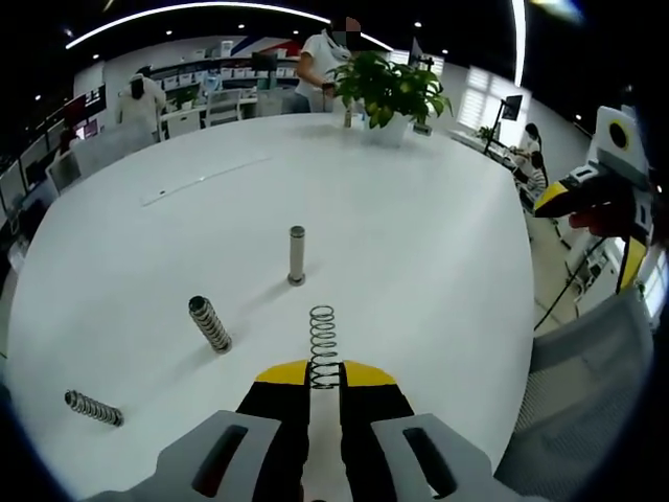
[INFO] estimated 3D distance, pixel [478, 329] to pixel [191, 105]: 372 centimeters.
[INFO] estimated 3D distance, pixel [424, 178] to pixel [153, 277]: 55 centimeters.
[INFO] estimated 3D distance, pixel [376, 248] to pixel [501, 161]: 297 centimeters.
[INFO] deeper of pixel [424, 178] and pixel [153, 277]: Pixel [424, 178].
[INFO] pixel [188, 122] range from camera: 185 centimeters.
